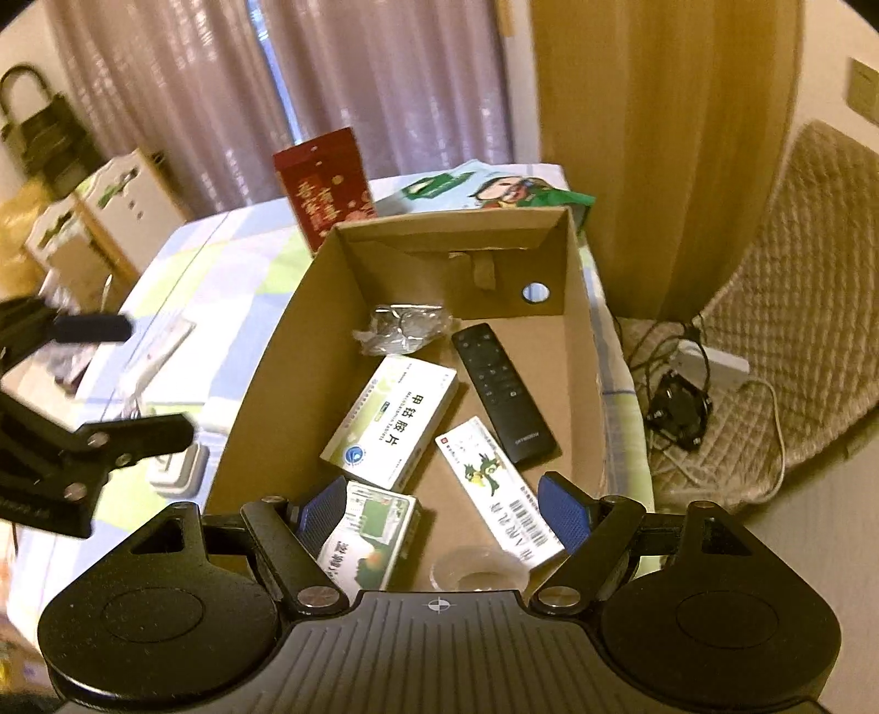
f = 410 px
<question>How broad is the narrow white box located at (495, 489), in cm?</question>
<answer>3.9</answer>
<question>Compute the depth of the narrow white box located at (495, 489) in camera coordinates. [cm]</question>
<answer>28.3</answer>
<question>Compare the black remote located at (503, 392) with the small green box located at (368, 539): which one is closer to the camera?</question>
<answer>small green box</answer>
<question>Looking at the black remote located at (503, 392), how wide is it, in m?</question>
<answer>0.040</answer>
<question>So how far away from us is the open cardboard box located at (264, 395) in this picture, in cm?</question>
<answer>25.9</answer>
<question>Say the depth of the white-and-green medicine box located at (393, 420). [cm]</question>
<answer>33.3</answer>
